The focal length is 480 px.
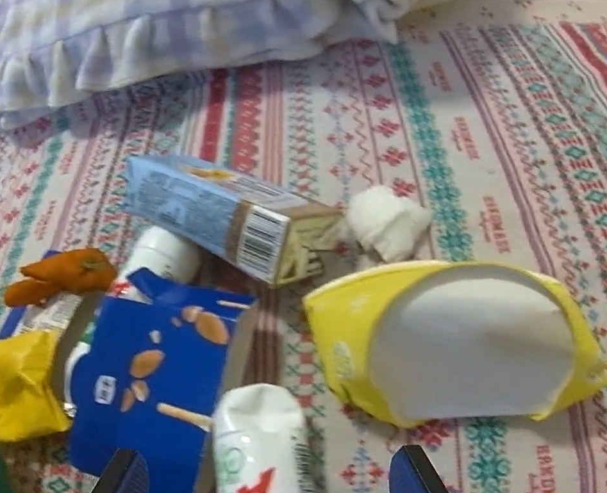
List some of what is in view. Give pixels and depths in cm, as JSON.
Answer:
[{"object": "yellow bag", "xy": [2, 388], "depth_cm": 21.7}, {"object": "blue box", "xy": [154, 381], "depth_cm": 20.0}]

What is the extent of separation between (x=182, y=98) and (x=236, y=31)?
0.267 feet

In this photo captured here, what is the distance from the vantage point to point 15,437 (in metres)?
0.210

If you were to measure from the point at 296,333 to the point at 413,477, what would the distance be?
154 millimetres

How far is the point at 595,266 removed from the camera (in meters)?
0.215

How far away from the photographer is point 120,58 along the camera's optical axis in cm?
33.6

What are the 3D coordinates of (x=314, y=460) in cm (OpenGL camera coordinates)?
(0.6, -9.2, -19.2)

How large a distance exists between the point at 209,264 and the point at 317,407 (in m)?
0.107

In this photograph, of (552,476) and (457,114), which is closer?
(552,476)

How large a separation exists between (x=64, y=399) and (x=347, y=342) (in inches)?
5.72

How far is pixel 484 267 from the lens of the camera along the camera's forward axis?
152 millimetres

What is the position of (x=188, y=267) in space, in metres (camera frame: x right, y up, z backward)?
(-0.060, -0.010, -0.246)

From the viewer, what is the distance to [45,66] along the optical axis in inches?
14.12

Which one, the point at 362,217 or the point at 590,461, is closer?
the point at 590,461

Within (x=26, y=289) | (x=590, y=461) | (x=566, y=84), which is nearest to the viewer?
(x=590, y=461)

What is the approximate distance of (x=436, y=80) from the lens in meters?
0.327

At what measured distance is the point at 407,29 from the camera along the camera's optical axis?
37.6 cm

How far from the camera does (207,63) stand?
35.6 centimetres
